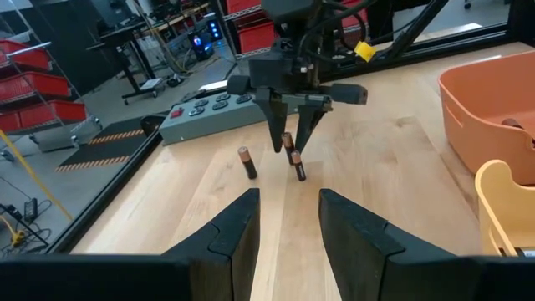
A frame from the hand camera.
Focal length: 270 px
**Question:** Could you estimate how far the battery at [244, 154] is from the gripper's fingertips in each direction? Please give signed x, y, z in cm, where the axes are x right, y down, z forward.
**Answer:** (-4.5, -1.8, 26.5)

